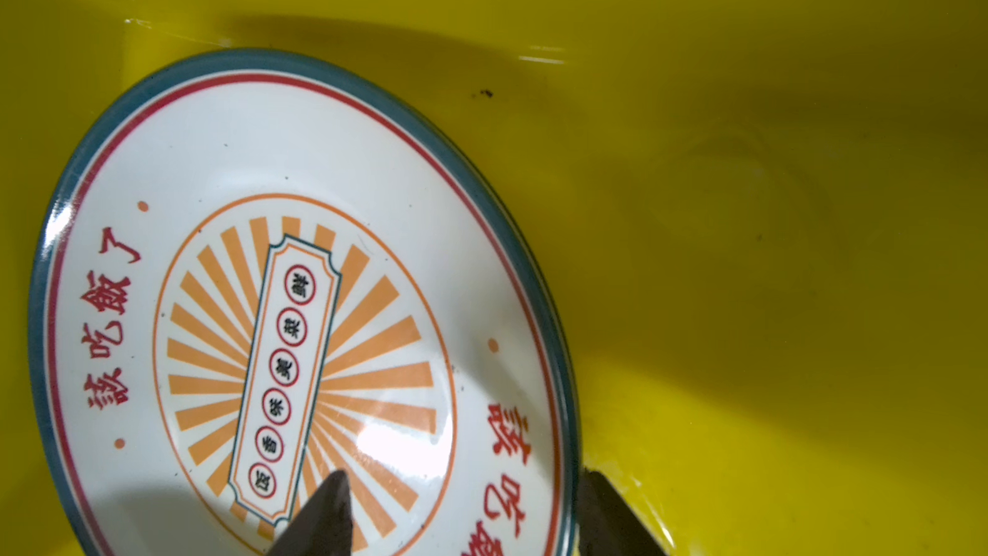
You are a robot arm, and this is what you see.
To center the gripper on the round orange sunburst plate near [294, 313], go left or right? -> left
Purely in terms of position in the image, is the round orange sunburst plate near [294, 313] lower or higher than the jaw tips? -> higher
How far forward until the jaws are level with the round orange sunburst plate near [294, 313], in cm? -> 5.2 cm
